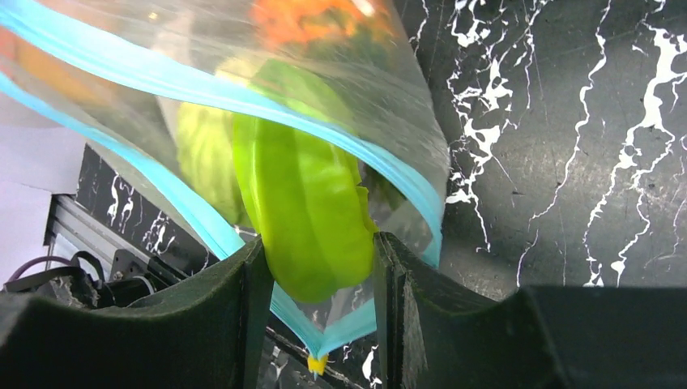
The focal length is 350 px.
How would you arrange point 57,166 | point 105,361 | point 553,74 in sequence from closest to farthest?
point 105,361 < point 553,74 < point 57,166

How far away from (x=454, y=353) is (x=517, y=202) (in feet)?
0.760

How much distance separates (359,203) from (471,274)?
179 millimetres

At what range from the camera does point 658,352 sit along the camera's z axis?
3.1 centimetres

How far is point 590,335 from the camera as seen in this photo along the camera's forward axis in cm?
3.2

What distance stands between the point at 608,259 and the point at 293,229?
22.2 cm

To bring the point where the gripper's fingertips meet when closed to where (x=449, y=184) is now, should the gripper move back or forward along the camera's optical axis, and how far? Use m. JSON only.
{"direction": "forward", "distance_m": 0.135}

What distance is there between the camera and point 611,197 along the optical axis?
231mm

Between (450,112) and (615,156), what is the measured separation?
0.117 metres

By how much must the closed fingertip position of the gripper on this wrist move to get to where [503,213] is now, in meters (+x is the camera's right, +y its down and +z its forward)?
(0.128, -0.006, 0.114)

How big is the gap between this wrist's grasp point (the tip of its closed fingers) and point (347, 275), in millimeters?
21

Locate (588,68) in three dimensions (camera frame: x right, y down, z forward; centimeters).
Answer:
(16.9, -9.0, 24.0)

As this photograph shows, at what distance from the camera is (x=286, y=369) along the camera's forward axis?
1.178ft

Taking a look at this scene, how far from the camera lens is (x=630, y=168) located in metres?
0.227

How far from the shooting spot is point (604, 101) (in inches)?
9.25

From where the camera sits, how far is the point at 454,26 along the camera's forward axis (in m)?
0.286

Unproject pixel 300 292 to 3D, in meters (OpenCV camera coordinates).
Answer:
(-0.016, 0.036, 0.134)

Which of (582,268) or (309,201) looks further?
(582,268)

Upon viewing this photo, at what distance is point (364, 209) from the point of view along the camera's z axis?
136 mm

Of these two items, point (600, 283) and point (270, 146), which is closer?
point (270, 146)

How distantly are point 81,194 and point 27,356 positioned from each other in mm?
686

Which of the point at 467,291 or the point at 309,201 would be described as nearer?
the point at 467,291

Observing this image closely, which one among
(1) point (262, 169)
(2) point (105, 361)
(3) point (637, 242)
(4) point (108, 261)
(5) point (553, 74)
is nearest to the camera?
(2) point (105, 361)

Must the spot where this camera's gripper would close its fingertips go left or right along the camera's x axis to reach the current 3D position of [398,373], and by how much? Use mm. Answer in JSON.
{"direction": "right", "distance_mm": 25}

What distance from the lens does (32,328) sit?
35mm

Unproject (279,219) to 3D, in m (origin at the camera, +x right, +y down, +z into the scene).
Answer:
(-0.023, 0.007, 0.124)

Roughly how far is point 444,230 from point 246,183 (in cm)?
19.7
